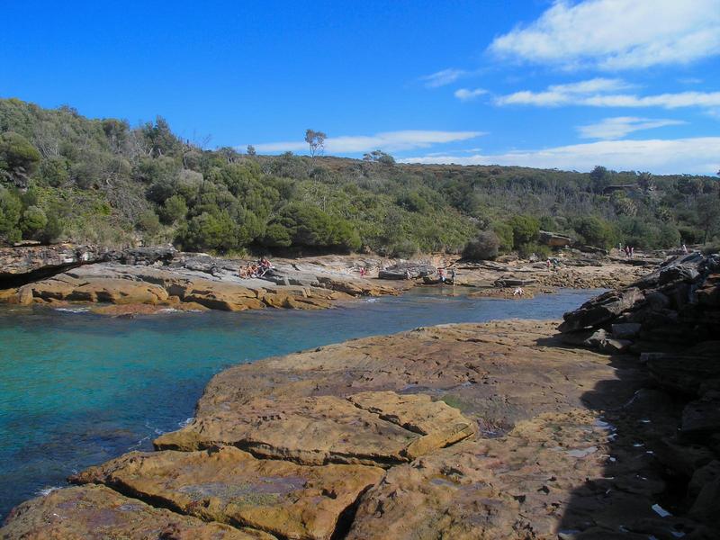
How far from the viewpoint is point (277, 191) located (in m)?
42.8

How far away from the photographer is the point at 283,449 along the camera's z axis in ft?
19.1

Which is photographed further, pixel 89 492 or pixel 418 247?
pixel 418 247

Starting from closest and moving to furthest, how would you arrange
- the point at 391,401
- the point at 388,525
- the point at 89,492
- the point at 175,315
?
the point at 388,525 → the point at 89,492 → the point at 391,401 → the point at 175,315

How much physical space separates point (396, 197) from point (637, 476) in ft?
167

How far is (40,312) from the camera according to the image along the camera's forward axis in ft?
63.6

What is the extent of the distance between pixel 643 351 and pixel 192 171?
1429 inches

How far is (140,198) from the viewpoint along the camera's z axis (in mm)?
35969

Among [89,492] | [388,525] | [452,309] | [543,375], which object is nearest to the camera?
[388,525]

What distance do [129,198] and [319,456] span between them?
33.3 metres

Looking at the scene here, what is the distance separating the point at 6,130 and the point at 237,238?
61.1ft

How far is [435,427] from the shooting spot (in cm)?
634

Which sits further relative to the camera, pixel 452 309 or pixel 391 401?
pixel 452 309

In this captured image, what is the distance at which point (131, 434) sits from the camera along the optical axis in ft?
26.7

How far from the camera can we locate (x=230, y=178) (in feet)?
135

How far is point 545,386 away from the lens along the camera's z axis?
8516 mm

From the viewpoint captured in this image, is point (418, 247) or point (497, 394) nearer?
point (497, 394)

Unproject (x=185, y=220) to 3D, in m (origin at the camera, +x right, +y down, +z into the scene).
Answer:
(-11.49, -3.30, 35.94)

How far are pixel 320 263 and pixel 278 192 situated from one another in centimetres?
1056

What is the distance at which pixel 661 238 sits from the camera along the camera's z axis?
5247 centimetres

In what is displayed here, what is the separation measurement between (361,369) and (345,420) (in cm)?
344

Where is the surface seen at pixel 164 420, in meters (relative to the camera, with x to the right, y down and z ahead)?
(-3.14, 2.42, 8.73)

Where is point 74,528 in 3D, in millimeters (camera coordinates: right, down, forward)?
(-2355, 2133, 4488)
